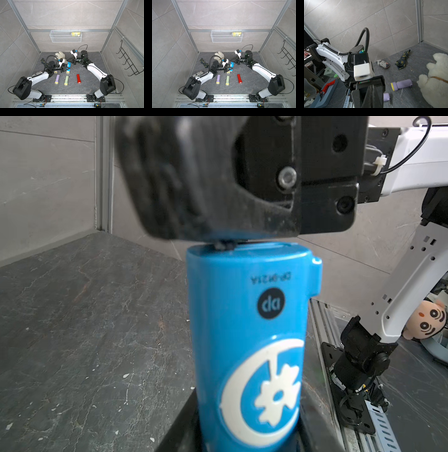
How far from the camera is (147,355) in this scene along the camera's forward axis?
15.70 inches

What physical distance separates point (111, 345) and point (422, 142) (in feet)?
1.617

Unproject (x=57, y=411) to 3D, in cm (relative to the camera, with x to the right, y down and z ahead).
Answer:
(-20.9, 15.2, 30.3)

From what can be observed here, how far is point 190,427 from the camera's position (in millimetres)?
77

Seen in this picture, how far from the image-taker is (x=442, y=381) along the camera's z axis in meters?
0.537

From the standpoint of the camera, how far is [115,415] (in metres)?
0.313

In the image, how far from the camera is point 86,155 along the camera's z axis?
62.1cm

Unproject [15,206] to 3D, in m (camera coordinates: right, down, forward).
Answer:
(-0.442, -0.157, 0.509)

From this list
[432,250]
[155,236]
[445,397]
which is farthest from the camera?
[445,397]

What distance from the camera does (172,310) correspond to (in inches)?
20.02

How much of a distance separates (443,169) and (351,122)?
8.58 inches

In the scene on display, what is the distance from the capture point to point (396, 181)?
190 millimetres

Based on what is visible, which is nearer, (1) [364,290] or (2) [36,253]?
(2) [36,253]

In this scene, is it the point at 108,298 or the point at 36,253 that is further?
the point at 36,253

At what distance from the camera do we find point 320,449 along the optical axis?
6.5 centimetres

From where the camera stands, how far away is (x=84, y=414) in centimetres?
30.7

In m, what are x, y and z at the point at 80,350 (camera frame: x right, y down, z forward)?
(-0.229, 0.101, 0.377)

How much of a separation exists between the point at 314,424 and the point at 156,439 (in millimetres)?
298

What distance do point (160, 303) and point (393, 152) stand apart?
1.577 feet

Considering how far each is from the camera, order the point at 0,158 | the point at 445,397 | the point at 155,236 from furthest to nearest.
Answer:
the point at 445,397 > the point at 0,158 > the point at 155,236

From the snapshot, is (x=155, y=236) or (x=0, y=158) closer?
(x=155, y=236)

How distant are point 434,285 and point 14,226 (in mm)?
823

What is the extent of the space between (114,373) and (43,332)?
0.140 m
